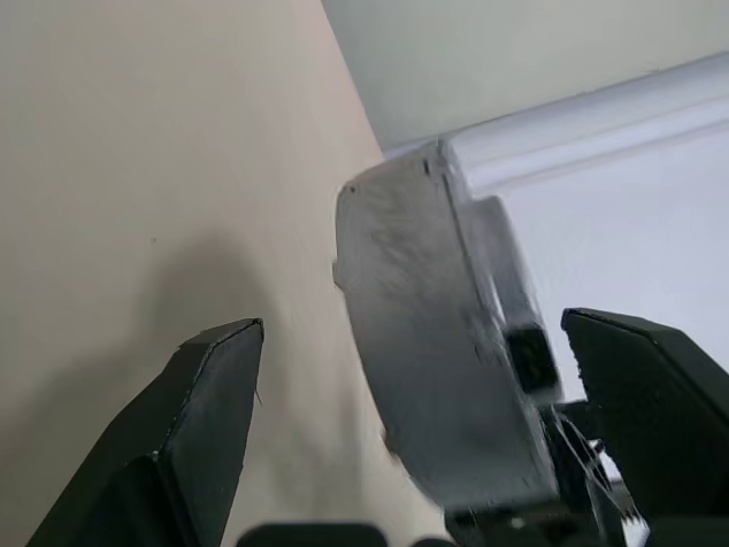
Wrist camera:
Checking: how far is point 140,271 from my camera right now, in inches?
5.7 in

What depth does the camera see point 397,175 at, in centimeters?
10.8 cm

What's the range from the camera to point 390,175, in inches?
4.3 in

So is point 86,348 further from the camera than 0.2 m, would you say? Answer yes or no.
no

